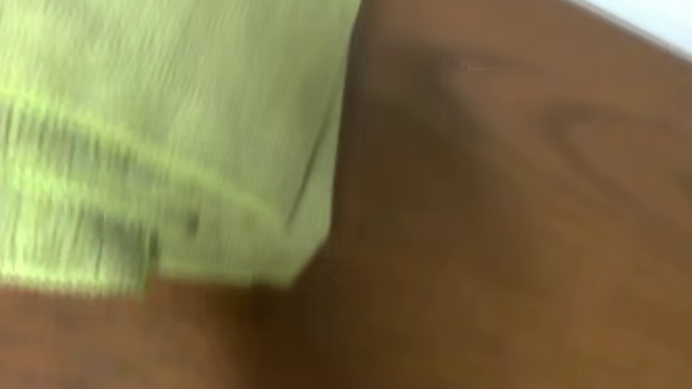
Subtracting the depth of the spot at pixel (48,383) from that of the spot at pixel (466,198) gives 0.080 m.
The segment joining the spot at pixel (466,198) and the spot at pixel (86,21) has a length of 0.196 m.
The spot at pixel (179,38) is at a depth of 0.254 m.
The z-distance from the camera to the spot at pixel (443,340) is 0.326 m.
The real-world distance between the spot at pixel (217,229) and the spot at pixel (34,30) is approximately 0.086 m.
